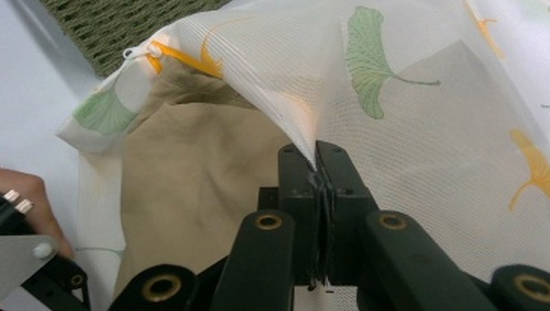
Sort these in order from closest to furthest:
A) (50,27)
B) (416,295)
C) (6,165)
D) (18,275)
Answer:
(416,295) → (18,275) → (6,165) → (50,27)

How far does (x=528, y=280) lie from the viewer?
0.06m

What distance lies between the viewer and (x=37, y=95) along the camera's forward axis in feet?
1.02

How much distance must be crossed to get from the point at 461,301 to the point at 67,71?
14.67 inches

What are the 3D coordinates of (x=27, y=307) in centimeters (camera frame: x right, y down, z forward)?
(-16.7, 10.3, 22.6)

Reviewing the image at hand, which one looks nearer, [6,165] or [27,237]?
[27,237]

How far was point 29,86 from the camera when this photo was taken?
1.039 feet

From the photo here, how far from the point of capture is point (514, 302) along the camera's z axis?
0.172 ft

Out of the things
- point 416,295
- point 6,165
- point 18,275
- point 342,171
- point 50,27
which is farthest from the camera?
point 50,27

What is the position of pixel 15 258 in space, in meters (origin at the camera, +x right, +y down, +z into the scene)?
(-0.090, 0.036, 0.116)

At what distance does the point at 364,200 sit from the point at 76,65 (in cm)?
34.3

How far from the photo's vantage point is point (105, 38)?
0.29m

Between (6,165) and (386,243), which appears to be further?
(6,165)

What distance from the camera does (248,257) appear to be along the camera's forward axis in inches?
2.40

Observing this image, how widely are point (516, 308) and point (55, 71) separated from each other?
38.7 centimetres

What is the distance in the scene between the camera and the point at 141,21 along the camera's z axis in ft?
1.01

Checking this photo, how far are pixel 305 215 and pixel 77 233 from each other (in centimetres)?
22.0

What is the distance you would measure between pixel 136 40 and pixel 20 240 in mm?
247

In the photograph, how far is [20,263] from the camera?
117 millimetres

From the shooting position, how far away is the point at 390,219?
2.88 inches

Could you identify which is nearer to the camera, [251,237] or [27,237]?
[251,237]

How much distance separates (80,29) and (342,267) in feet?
0.98

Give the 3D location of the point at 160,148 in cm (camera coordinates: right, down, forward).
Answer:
(-6.5, -0.4, 18.9)
